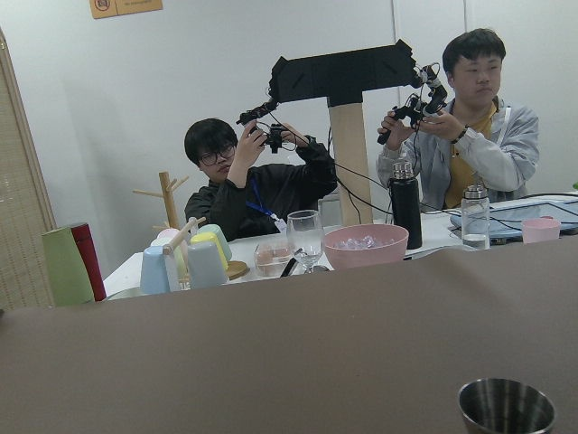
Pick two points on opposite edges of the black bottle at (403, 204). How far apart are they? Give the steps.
True span: about 6.6 cm
Opposite edges: (392, 205), (418, 204)
Span in the image = sqrt((418 - 392)^2 + (205 - 204)^2) = 26 px
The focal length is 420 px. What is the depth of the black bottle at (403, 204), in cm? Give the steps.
Distance = focal length * true span / span in the image = 420 * 6.6 / 26 = 106.6 cm
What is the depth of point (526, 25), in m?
2.501
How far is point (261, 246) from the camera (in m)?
1.111
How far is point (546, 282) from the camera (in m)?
0.598
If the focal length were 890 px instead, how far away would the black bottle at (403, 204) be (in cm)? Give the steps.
Distance = focal length * true span / span in the image = 890 * 6.6 / 26 = 225.9 cm
